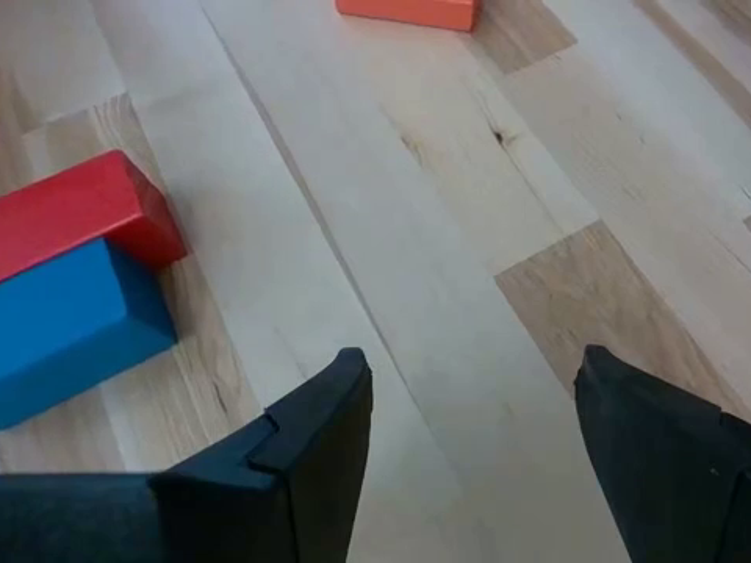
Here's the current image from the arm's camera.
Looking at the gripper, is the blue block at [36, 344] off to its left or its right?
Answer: left
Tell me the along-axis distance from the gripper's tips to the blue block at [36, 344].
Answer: 2.7 centimetres
